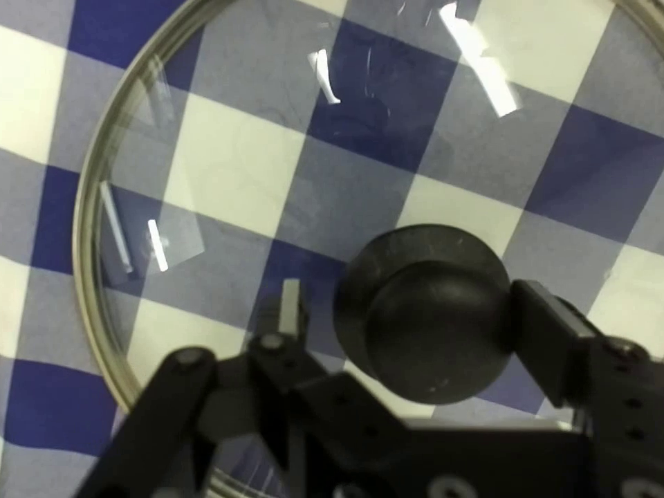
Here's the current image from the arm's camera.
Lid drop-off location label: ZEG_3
So is the knob near (427,328) further from the camera than 7.9 centimetres, would you say? Format: JSON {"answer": true}
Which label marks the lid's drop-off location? ZEG_3
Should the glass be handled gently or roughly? Gently
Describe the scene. A round, clear glass lid with a metal rim and a black knob lies over a blue and white checked cloth. A black gripper reaches in from the bottom of the view, with its jaws near the knob. Bright light reflects off the glass in several places.
What's the depth of pixel (104,158) in this frame in centimetres? Format: JSON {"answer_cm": 18.2}
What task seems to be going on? The gripper seems to be grasping or releasing a glass lid by its black knob.
